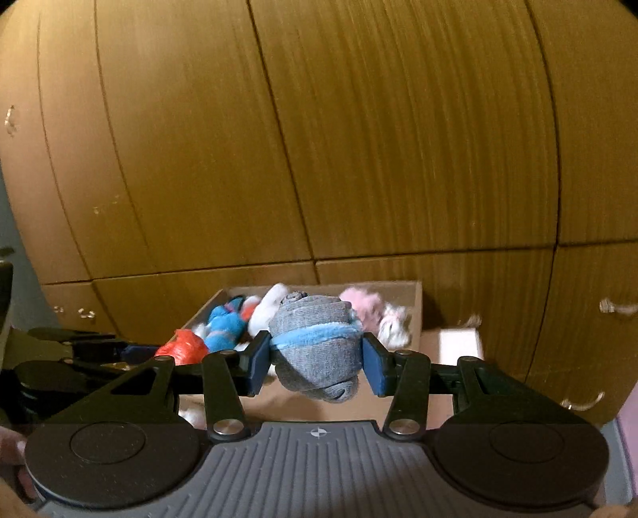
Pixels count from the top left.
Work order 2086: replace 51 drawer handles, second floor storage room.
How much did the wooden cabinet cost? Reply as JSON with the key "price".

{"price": "can't tell from the photo"}

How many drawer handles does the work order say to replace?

The work order says to replace 51 drawer handles.

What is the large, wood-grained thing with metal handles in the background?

It is a wooden cabinet with doors and drawers.

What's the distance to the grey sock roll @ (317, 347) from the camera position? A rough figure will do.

Roughly 12 centimetres

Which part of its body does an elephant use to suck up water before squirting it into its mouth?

Its trunk

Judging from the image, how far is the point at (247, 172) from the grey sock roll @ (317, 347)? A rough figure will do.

Roughly 30 centimetres

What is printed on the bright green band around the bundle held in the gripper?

The band is light blue, not green.

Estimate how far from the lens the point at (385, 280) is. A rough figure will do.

Roughly 38 centimetres

